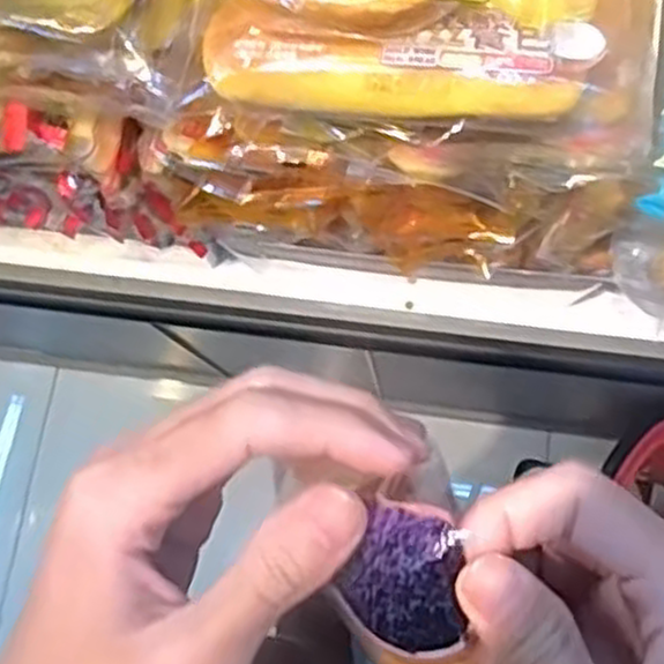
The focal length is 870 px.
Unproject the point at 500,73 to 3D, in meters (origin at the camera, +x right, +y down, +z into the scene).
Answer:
(0.063, -0.097, 0.313)

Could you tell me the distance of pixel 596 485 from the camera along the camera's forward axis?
0.792 feet

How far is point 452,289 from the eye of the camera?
72.6cm

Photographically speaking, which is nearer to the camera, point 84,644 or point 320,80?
point 84,644

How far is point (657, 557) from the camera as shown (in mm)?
230

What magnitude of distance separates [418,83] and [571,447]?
1.107 meters

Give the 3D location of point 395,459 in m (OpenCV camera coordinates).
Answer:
(0.018, 0.035, 0.250)

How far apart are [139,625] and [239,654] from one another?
0.028m

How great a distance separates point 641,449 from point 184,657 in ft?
2.836

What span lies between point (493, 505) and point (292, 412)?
0.062m

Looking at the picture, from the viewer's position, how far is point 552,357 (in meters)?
0.742

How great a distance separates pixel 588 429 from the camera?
1.239 m

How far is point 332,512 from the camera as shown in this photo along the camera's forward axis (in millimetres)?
243

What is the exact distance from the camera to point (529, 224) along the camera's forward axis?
0.509 meters

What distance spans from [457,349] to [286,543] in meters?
0.538

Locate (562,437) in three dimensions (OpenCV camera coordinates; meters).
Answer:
(0.356, 0.159, 1.347)

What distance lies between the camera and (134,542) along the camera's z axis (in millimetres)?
241

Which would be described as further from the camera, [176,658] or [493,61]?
[493,61]

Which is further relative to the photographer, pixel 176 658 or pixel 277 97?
pixel 277 97

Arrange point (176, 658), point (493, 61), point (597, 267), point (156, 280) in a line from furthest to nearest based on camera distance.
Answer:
point (156, 280) > point (597, 267) > point (493, 61) > point (176, 658)

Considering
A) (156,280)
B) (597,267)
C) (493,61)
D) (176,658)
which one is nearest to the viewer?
(176,658)

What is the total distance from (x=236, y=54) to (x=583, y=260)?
0.325 metres

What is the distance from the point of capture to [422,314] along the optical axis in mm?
733
